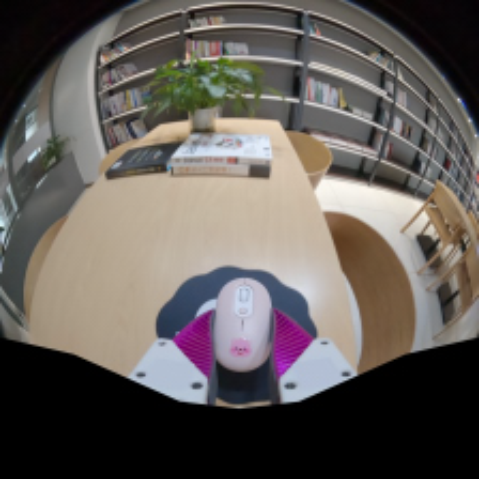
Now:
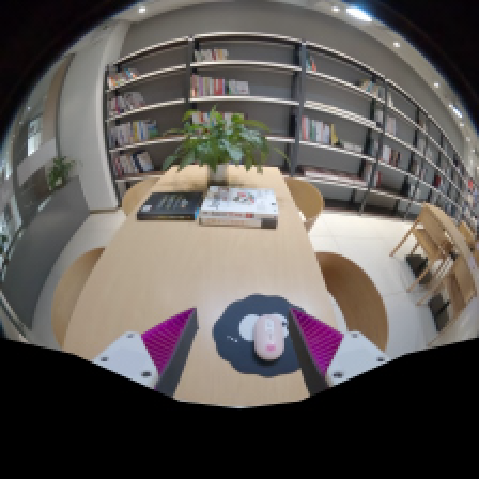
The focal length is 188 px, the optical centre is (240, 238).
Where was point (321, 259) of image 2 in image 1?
[331, 222]
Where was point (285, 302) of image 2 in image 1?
[273, 280]
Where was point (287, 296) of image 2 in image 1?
[277, 271]
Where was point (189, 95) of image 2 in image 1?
[183, 58]
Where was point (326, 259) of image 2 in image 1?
[337, 222]
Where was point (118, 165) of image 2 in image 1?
[112, 135]
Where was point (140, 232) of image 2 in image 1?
[105, 191]
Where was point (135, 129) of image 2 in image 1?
[128, 97]
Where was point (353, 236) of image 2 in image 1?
[363, 206]
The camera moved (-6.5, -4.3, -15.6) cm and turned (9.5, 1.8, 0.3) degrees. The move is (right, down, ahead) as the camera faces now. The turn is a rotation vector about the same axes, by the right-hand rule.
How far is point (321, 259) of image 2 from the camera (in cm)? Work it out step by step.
Match in image 1: (331, 222)
Lens distortion: too large to triangulate
Depth ≈ 60.9 cm
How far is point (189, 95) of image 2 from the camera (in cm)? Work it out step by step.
Match in image 1: (183, 58)
Lens distortion: too large to triangulate
Depth ≈ 137.6 cm
